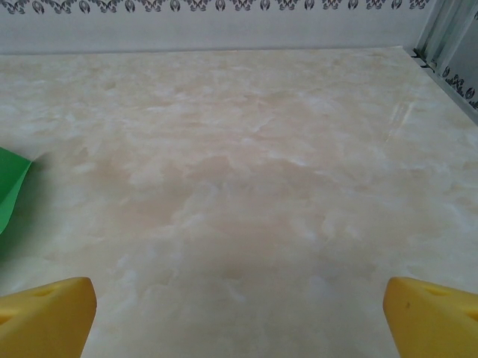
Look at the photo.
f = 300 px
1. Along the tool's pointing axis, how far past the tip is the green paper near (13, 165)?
14.3 cm ahead.
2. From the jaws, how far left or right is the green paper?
17.7 cm to the left, roughly.
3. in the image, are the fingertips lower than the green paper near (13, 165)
Yes.
